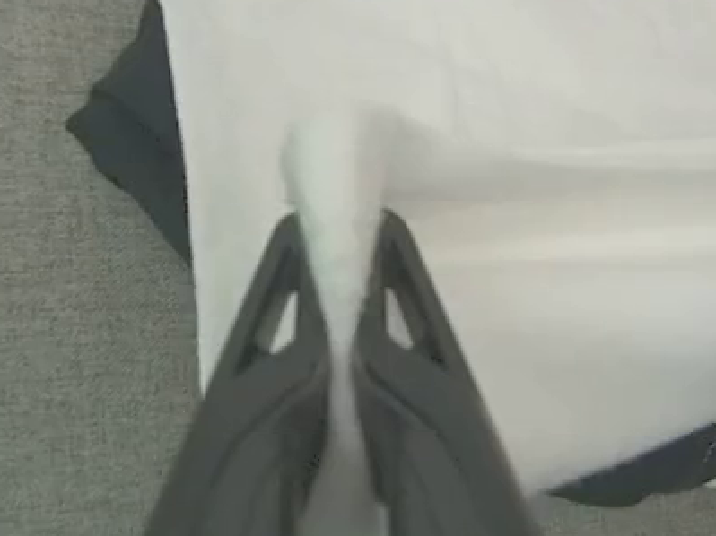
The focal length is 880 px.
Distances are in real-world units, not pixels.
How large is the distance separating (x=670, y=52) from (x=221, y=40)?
13.1cm

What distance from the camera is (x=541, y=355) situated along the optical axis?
0.146 metres

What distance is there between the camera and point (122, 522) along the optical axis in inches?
6.96

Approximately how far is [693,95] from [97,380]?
16.9cm

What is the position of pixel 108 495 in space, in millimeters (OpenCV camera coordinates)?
(-47, 42, 176)

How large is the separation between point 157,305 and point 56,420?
2.8cm

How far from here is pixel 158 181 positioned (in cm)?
16.8

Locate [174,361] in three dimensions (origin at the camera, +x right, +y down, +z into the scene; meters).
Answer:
(-0.037, 0.018, 0.183)

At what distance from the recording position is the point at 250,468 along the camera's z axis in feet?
0.238

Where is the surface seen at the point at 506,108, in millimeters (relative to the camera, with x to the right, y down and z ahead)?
(36, -38, 209)

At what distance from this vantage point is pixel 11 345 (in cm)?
17.1

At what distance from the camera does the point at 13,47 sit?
0.601 feet

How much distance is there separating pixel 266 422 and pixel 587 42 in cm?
18.2

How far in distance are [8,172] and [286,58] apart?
6.1 centimetres

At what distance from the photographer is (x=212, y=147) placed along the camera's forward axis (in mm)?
170

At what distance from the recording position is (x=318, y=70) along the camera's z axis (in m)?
0.190

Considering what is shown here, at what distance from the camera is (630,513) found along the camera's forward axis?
216 mm
